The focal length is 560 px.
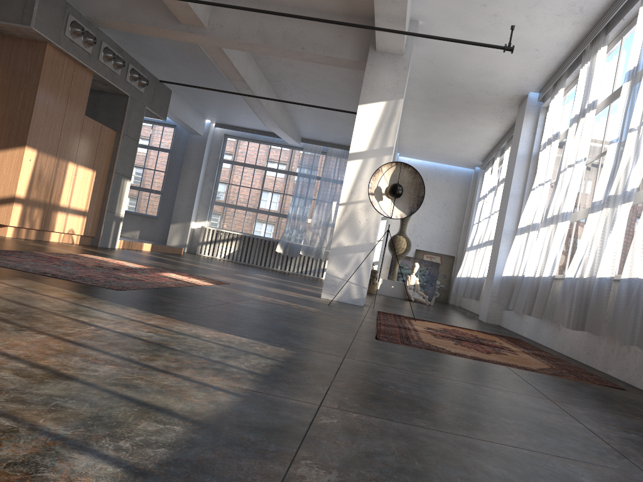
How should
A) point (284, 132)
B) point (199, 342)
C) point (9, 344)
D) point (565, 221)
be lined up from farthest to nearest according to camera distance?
point (284, 132) → point (565, 221) → point (199, 342) → point (9, 344)

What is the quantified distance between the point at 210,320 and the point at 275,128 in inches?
430

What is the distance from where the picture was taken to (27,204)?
781cm

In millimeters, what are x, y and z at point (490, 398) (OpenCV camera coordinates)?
(682, 686, 2616)

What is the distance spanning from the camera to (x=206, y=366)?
215 centimetres

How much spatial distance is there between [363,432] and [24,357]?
1111 millimetres

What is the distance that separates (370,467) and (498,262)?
8459 mm

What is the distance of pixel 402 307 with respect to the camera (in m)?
9.06

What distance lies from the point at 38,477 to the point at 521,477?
1.19 m

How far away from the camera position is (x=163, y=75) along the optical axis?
41.6 feet

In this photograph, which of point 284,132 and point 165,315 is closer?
point 165,315

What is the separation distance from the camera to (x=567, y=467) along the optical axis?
173 cm

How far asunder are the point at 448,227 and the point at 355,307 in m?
9.79

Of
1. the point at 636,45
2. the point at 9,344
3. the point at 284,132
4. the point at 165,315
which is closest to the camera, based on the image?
the point at 9,344

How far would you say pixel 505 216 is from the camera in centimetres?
950

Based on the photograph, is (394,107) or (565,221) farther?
(394,107)

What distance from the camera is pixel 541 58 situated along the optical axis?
26.3ft

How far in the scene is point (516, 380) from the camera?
3.37 metres

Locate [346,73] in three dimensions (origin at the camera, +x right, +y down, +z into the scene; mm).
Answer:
(18, -3301, 10190)

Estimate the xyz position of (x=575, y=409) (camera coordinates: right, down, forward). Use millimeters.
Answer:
(1150, 780, 2773)

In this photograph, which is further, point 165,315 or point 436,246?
point 436,246

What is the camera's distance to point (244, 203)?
16.8 m

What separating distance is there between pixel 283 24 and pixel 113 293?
5473mm
